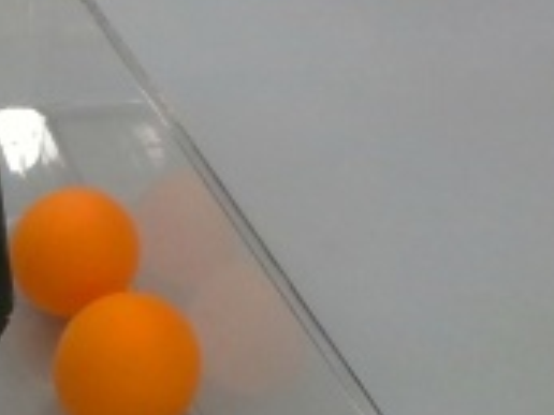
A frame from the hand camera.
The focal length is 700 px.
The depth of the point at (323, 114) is 0.36 meters.
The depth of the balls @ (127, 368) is 0.19 meters.
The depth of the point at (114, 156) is 0.30 meters.
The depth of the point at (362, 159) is 0.34 meters.
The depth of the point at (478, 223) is 0.32 meters.
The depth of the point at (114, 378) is 0.18 meters.
